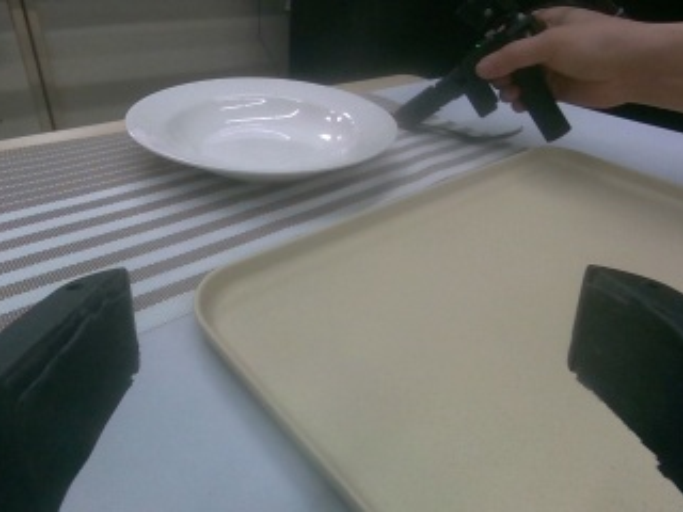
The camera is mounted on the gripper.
Q: Compared to the spot at pixel 357,306, how much farther from the lens is the spot at pixel 280,186, in millimeters? Number only.
A: 102
Q: I need the actual distance from the spot at pixel 340,368 to the spot at pixel 30,225, not the on-screen one. (Unit: millimeters) Number only.
A: 213
Q: I'd like to know the distance between the spot at pixel 191,338 and the spot at pixel 357,306. (Unit: millimeters) Number only.
A: 84
Q: How far back is the spot at pixel 65,250 relative to the spot at pixel 340,368, as seen by the camera, in millimeters? Number only.
A: 49
Q: Depth to the spot at pixel 191,338, please. (Unit: millimeters) Number only.
A: 211
Q: distance from camera to the spot at pixel 30,225, in millimeters? Number only.
A: 270
Q: The spot at pixel 65,250 and the spot at pixel 280,186: distance, in millimeters? Number only.
A: 151
